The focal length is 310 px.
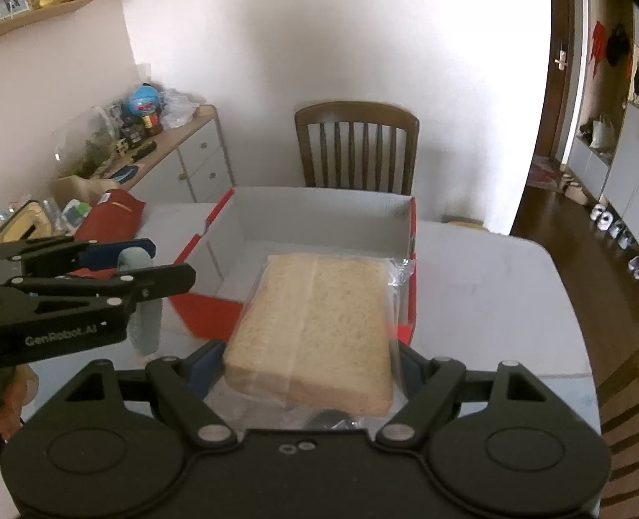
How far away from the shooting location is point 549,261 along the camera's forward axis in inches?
17.14

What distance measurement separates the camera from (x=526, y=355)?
32.5 cm

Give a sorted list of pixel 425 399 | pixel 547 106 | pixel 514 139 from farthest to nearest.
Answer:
pixel 547 106 > pixel 514 139 > pixel 425 399

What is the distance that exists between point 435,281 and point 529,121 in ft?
3.089

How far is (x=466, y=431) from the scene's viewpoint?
2.06 inches

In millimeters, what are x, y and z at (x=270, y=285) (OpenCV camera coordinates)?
(-24, 12, 151)

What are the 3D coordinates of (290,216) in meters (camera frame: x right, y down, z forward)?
(-0.045, -0.066, 0.472)

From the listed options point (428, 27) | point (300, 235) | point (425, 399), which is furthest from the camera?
point (428, 27)

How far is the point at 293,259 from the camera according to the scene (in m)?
0.167

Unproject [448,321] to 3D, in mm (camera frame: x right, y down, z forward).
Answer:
(170, 81, 379)

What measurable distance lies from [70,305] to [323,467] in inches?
4.65

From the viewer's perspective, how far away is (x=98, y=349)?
376 mm

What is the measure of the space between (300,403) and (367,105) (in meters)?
1.078

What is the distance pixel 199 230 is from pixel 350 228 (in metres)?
0.296

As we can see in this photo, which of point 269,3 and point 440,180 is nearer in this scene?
point 269,3

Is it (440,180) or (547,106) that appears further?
(547,106)

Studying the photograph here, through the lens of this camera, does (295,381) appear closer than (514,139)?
Yes

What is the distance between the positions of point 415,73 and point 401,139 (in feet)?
0.828

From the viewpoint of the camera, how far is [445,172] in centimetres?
113.0

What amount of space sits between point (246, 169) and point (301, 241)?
922 millimetres

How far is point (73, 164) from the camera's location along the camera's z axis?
713 mm

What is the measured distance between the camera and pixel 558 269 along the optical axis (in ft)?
4.659

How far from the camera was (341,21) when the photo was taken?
0.810 m
